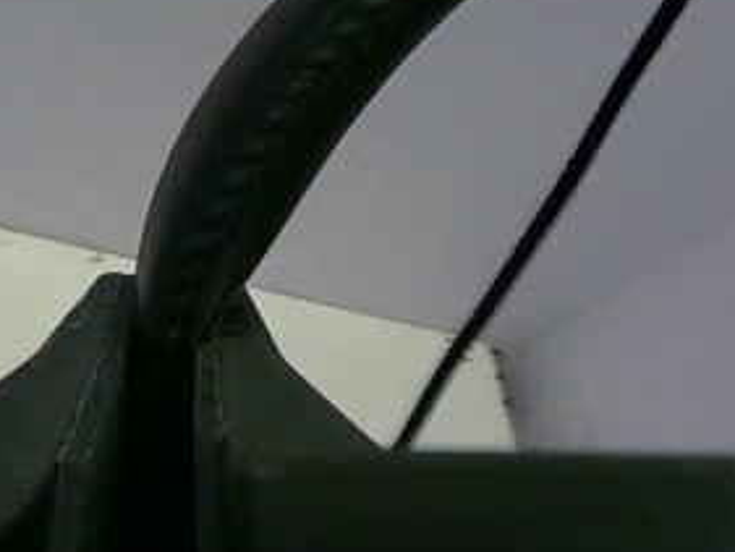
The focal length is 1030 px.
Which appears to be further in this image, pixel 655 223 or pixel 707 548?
pixel 655 223

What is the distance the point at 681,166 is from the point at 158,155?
43.8 centimetres

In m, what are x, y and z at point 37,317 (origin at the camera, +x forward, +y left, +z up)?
(0.787, 0.260, -0.034)

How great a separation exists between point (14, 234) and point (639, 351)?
59.4 cm

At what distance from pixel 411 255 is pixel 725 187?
0.274m

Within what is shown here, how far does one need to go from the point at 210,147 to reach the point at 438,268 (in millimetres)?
858

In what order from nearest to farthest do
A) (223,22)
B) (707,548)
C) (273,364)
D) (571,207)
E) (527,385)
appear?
1. (707,548)
2. (273,364)
3. (223,22)
4. (571,207)
5. (527,385)

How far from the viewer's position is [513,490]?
0.119 feet

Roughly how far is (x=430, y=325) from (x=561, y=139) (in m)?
0.288

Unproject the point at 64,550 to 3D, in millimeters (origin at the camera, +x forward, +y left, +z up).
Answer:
(74, 22, -20)

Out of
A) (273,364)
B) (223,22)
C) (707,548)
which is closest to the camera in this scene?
(707,548)

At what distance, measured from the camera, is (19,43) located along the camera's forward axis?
643mm

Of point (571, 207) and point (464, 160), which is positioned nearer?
point (464, 160)

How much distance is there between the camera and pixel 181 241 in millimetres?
115

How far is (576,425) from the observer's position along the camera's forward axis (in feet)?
3.499

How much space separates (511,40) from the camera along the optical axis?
0.727 m

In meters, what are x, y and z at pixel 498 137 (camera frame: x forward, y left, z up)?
(0.818, -0.100, 0.109)

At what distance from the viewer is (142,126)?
73.6cm

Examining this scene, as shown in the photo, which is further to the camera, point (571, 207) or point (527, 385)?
point (527, 385)

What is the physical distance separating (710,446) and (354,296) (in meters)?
0.333

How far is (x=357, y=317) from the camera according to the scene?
1012 mm

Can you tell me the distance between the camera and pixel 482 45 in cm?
72.7

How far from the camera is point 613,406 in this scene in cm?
103.8
